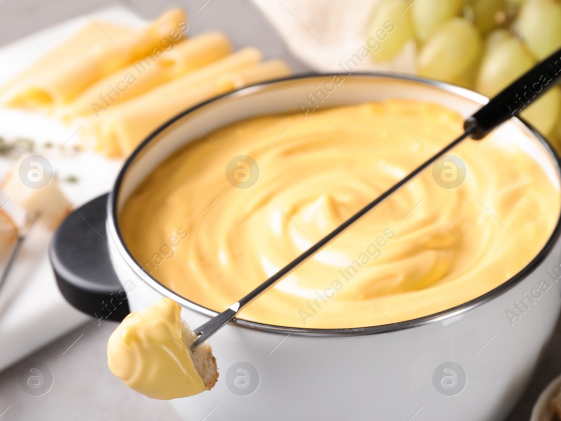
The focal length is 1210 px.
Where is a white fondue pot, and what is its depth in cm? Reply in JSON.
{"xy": [353, 372], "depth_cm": 40.4}
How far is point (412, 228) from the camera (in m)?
0.462
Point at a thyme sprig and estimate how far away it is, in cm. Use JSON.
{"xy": [7, 145], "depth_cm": 64.8}
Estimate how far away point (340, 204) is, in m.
0.478
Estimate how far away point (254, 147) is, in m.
0.519
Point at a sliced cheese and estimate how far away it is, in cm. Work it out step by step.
Location: (175, 100)
Edges: (85, 141), (278, 60)
Size in the image = sqrt((278 - 85)^2 + (141 - 60)^2) = 209 px
Actual size ≈ 11.2 cm
Depth = focal length * actual size / size in the image = 1210 * 11.2 / 209 = 64.8 cm
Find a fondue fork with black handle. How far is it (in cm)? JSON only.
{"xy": [473, 130], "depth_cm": 46.1}
